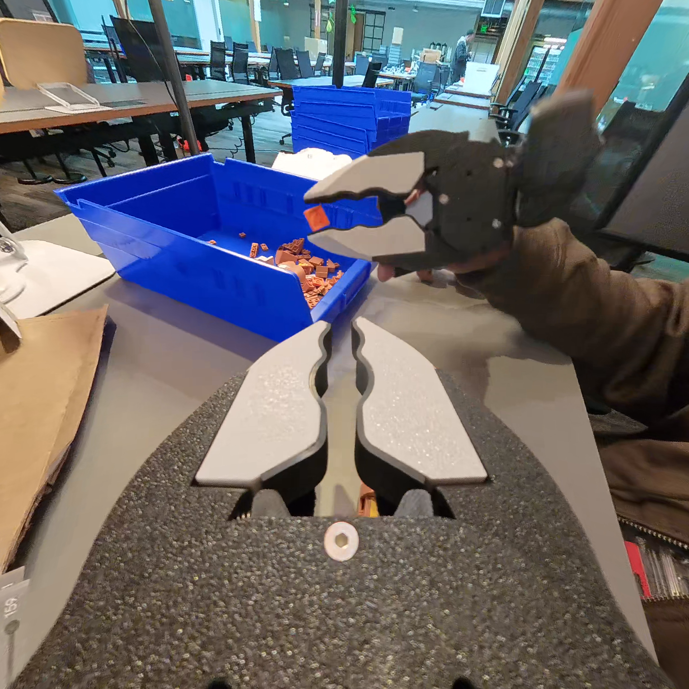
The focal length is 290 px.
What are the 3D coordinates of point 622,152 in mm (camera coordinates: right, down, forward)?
(1114, -769, 1157)

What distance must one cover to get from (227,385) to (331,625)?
0.07m

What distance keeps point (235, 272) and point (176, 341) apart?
109mm

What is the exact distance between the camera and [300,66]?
4138 millimetres

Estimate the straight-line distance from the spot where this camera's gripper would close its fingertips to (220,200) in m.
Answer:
0.43

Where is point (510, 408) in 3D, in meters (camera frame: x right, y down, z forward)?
(0.158, 0.061, 0.277)

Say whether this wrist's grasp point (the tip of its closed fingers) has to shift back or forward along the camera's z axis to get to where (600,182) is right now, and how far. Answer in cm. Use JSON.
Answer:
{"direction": "forward", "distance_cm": 102.9}

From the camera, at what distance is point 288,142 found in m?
3.90

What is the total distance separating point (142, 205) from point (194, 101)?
2093mm

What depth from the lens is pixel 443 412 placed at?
0.261ft

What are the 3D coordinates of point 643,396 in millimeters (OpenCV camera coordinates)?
(335, 58, 324)

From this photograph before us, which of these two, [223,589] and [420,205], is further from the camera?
[420,205]

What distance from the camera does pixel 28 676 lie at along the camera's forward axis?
0.130 ft

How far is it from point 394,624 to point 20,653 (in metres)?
0.23

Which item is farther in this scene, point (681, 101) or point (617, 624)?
point (681, 101)

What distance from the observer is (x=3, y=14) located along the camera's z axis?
59.33 inches

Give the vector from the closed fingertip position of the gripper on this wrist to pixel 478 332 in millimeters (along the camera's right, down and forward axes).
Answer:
(164, -6, 208)

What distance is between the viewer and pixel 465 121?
82.08 inches

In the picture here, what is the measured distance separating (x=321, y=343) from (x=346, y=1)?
1.62 m

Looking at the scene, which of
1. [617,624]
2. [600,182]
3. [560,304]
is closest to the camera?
[617,624]

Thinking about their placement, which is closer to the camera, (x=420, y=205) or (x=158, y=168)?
(x=420, y=205)

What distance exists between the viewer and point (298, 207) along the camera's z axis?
1.346 ft

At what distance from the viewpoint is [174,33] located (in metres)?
4.67

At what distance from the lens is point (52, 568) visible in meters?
0.17

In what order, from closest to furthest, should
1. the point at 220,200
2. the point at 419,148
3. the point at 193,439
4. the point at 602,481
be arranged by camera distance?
the point at 193,439 < the point at 419,148 < the point at 602,481 < the point at 220,200

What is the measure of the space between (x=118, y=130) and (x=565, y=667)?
2.28m

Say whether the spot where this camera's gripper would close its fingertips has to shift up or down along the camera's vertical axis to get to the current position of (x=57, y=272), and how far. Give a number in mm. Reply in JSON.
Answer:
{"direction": "up", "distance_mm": 78}
